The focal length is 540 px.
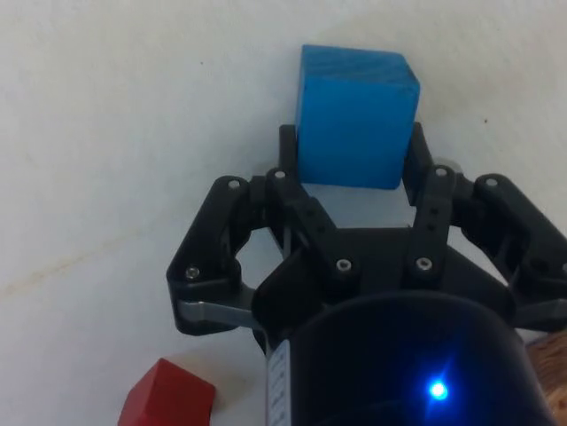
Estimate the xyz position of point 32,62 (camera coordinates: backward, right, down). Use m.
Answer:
(-0.274, -0.128, -0.081)

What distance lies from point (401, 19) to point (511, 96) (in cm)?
7.1

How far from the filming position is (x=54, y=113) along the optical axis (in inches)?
11.38

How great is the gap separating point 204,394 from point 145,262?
0.377 ft

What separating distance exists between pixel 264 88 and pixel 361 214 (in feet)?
0.308

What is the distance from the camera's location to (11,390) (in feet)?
1.354

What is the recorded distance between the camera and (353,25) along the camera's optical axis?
0.851 feet

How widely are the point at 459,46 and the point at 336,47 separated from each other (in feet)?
0.195

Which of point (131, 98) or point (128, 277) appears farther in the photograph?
point (128, 277)

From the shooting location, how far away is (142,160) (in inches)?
11.92

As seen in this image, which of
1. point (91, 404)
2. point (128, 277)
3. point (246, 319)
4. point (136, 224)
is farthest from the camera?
point (91, 404)

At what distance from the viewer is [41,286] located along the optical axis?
13.99 inches

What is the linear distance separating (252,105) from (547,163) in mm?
163

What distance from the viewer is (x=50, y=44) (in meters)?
0.269

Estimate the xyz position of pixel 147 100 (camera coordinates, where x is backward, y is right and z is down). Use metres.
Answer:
(-0.284, -0.072, -0.064)

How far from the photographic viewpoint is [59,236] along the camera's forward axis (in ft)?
1.093

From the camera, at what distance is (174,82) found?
27.8 cm

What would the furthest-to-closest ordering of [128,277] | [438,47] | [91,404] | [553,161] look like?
[91,404]
[128,277]
[553,161]
[438,47]

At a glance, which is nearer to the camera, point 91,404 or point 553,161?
point 553,161

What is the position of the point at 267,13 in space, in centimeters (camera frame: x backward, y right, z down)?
(-25.7, -0.9, -9.9)

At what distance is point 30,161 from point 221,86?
11.9 centimetres

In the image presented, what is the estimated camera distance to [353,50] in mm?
263

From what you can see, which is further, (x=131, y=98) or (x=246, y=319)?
(x=131, y=98)
